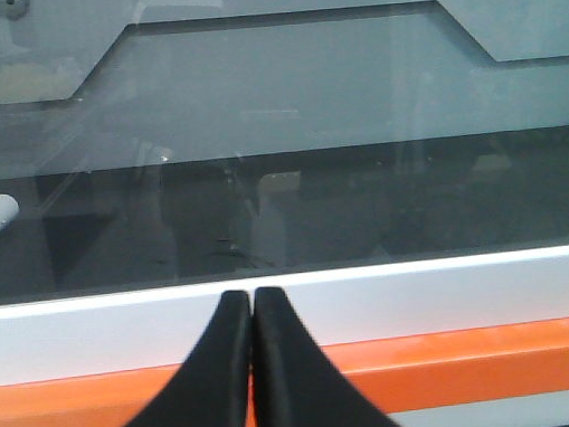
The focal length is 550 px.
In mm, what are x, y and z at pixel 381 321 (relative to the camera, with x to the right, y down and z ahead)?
(46, 51, 268)

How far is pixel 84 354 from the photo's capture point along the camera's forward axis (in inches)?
9.88

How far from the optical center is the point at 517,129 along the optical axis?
102.1cm

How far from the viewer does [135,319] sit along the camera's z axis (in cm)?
24.9

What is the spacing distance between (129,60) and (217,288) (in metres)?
0.722

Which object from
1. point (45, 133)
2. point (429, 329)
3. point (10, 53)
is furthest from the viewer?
point (45, 133)

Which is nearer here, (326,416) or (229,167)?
(326,416)

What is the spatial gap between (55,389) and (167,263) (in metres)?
0.324

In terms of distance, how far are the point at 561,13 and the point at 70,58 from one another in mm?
818

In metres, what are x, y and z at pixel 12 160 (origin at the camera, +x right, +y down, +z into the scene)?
(-0.465, -0.091, 0.912)

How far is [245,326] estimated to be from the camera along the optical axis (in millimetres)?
97

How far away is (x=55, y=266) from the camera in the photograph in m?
0.574

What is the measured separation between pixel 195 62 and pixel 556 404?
2.471ft

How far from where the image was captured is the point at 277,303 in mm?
106

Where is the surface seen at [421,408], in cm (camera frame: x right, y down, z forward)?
(6.2, 8.8, 25.9)

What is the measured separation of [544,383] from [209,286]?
6.34 inches

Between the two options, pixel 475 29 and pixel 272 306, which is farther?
pixel 475 29

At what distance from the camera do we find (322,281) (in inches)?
10.11

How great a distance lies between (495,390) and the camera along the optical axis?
0.262 m

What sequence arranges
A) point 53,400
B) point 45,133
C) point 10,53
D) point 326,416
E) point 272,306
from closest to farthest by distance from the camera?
point 326,416 → point 272,306 → point 53,400 → point 10,53 → point 45,133

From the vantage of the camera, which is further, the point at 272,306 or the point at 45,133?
the point at 45,133

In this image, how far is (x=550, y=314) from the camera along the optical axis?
0.281 m

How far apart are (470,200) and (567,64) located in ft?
1.523
